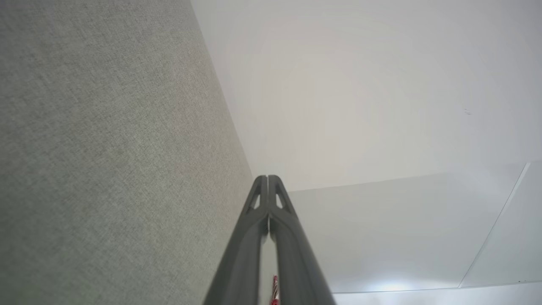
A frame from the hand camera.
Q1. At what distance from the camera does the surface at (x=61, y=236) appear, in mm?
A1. 112 millimeters

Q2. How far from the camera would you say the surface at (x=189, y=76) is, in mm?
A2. 266 millimeters

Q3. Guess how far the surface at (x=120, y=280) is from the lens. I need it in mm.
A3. 142 millimeters

